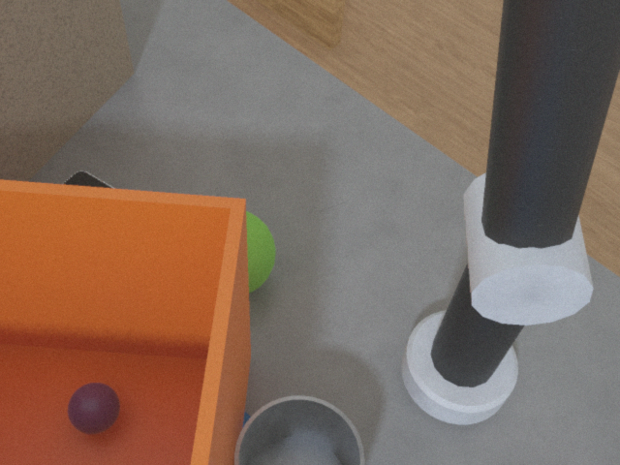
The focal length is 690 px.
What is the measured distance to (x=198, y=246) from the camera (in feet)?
1.490

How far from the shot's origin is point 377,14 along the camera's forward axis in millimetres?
2305

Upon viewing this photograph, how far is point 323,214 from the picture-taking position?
0.698 m

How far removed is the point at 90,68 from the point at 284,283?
0.311m

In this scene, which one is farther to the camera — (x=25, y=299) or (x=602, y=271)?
(x=602, y=271)

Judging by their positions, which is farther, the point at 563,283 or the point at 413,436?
the point at 413,436

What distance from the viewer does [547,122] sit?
1.046 feet

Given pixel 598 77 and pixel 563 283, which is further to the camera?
pixel 563 283

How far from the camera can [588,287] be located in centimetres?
40.6

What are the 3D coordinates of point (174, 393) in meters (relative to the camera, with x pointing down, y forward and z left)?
(0.135, 0.574, 0.113)

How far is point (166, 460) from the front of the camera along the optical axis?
54.2 cm

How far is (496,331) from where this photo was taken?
481 millimetres

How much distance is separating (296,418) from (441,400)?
0.391ft

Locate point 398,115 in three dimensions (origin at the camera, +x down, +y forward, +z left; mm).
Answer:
(-344, 2027, -261)

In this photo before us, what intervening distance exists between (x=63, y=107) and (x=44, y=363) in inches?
10.67

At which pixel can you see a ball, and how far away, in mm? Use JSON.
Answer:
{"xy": [93, 408], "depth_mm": 525}

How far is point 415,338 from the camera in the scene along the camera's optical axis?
58.2 cm

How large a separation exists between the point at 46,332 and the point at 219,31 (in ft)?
1.486
